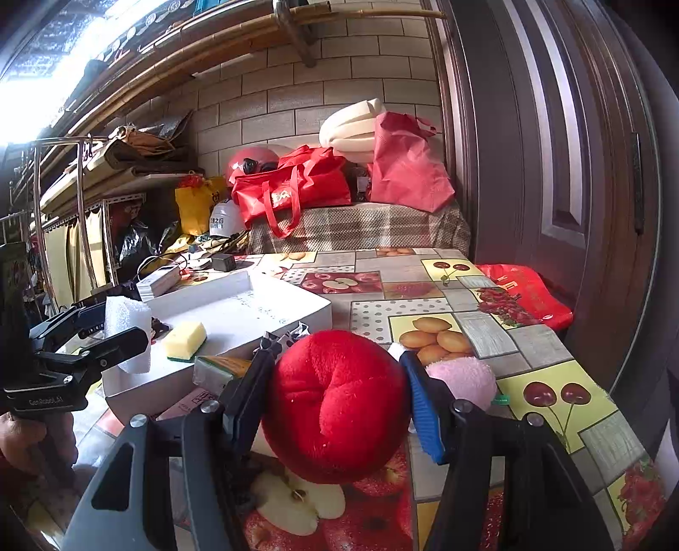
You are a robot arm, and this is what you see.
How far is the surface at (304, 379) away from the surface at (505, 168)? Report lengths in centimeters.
87.2 cm or so.
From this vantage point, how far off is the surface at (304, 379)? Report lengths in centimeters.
Close to 9.8 cm.
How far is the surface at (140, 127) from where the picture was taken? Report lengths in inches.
Around 41.5 in.
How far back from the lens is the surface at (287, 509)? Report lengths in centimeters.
Close to 12.6 cm.
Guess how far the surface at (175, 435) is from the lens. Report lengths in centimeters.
That's 6.2 cm.
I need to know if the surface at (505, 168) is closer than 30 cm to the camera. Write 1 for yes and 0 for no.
0
